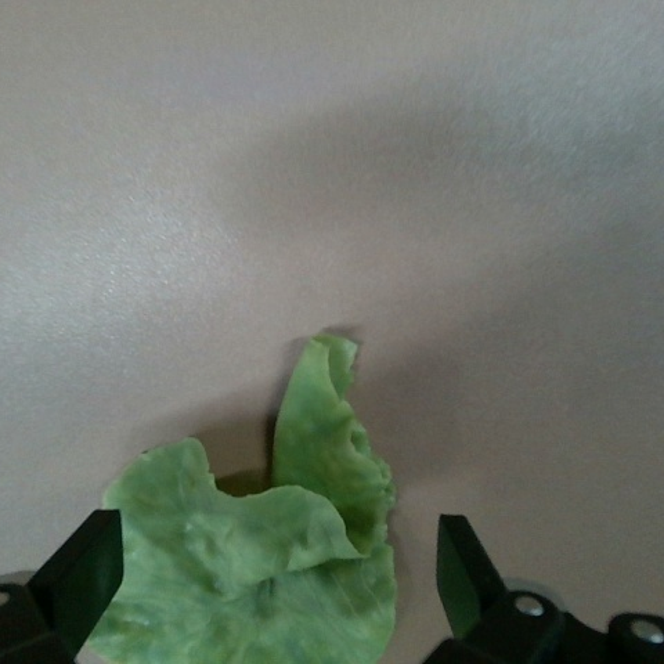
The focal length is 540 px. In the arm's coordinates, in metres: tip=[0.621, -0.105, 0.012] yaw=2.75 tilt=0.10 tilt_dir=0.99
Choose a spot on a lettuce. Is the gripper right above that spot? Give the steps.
Lettuce: pixel (269, 552)
Where the gripper would land: (280, 540)
Offset right in the image ~ -0.003 m
Offset up in the image ~ -0.003 m
Image right, in the arm's axes = (cos(yaw), sin(yaw)) = (cos(2.75), sin(2.75)) = (-0.924, 0.382)
Image up, in the arm's axes = (-sin(yaw), cos(yaw)) = (-0.382, -0.924)
Move = offset right * image right + offset up * image up = -0.003 * (-0.924, 0.382) + (-0.003) * (-0.382, -0.924) = (0.004, 0.002) m
Target = tip + move = (0.621, -0.105) + (0.004, 0.002) = (0.625, -0.103) m
Distance to move = sqrt(0.004**2 + 0.002**2) = 0.004 m
Lined up (within 0.02 m)? 0.004 < 0.02, so yes
